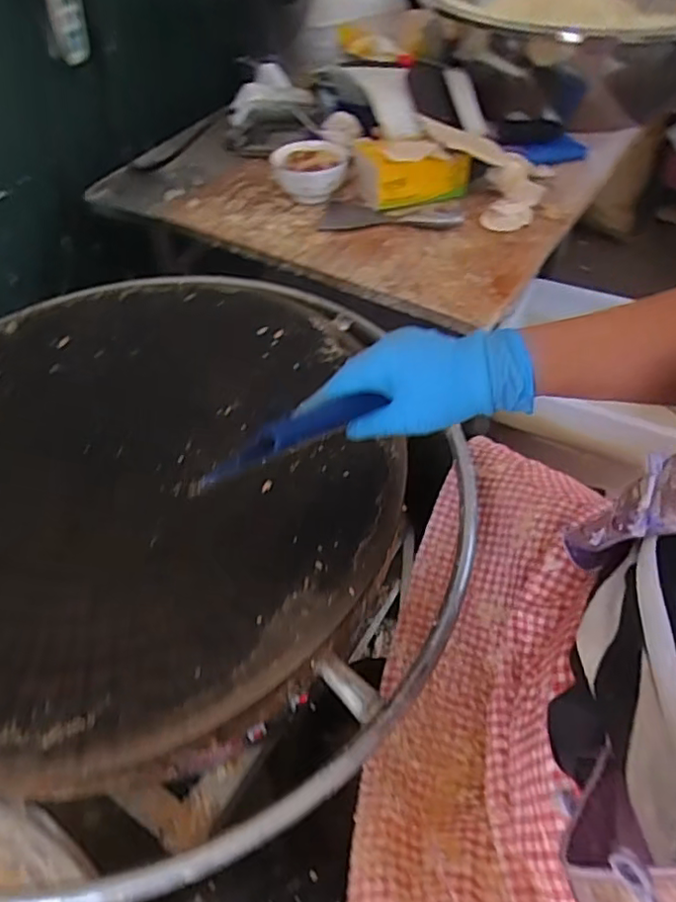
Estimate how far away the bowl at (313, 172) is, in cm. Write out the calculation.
Edges: (269, 164), (348, 164)
Physical size: about 13.1 cm
Size in pixels = 348 - 269 = 79 px
Focal length: about 590 px
Distance = focal length * physical size / size in pixels = 590 * 13.1 / 79 = 97.8 cm
